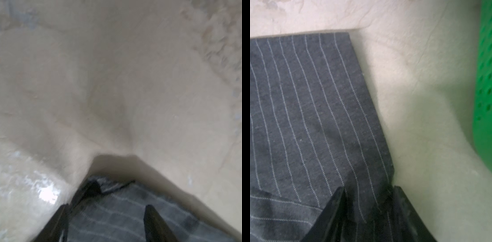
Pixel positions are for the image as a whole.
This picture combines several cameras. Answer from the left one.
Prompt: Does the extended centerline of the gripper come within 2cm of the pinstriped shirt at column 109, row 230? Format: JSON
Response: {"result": false}

